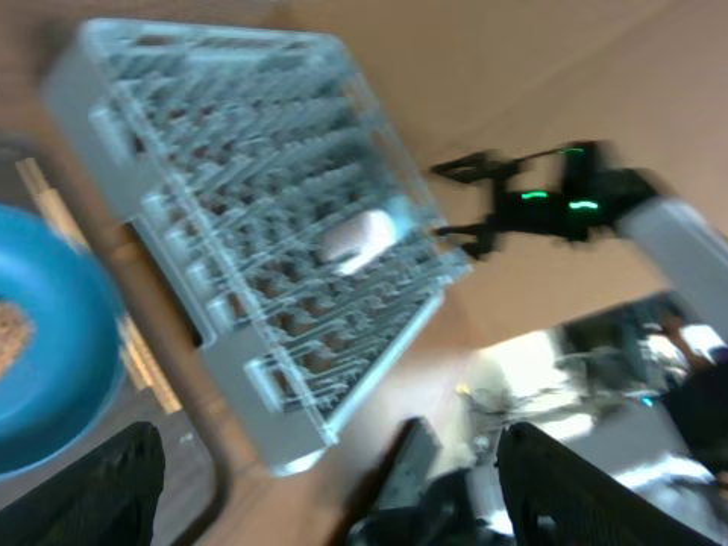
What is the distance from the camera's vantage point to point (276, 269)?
0.630 m

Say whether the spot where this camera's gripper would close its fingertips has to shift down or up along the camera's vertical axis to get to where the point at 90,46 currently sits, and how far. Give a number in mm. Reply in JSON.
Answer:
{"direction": "up", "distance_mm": 241}

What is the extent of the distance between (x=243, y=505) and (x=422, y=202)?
567 mm

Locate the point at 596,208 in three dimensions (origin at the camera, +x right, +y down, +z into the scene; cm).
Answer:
(26.3, -7.3, 57.4)

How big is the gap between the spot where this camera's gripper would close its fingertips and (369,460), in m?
0.586

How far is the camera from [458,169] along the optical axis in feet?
2.118

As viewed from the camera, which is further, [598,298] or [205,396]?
[598,298]

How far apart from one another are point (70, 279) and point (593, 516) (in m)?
0.439

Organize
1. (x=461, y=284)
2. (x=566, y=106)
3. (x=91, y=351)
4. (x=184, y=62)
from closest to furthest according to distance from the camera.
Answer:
(x=91, y=351)
(x=184, y=62)
(x=566, y=106)
(x=461, y=284)

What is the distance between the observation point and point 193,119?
60.8cm

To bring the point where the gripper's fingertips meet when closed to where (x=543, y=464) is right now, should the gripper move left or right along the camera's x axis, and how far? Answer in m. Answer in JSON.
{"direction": "right", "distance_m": 0.035}

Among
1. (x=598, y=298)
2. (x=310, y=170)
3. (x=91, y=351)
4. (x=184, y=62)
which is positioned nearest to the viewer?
(x=91, y=351)

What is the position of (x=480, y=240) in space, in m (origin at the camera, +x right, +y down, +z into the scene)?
(0.153, -0.044, 0.669)

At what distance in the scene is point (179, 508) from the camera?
1.404 ft

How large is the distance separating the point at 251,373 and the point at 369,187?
46.4 cm

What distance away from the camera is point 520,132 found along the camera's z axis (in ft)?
2.850

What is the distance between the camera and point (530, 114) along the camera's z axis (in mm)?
851

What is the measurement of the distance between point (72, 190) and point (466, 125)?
670mm

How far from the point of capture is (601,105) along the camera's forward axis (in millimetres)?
805

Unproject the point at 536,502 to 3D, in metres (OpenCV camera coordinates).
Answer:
(0.029, 0.039, 0.084)

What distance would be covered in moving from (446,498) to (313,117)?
0.584 metres

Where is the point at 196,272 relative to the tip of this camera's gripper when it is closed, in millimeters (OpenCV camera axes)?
(-157, -35, 377)

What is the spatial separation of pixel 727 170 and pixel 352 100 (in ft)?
1.936

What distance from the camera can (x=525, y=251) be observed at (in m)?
0.950

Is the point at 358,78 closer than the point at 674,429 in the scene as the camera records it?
No

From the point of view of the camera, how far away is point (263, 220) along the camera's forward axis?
63.7cm

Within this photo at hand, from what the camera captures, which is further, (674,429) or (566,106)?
(566,106)
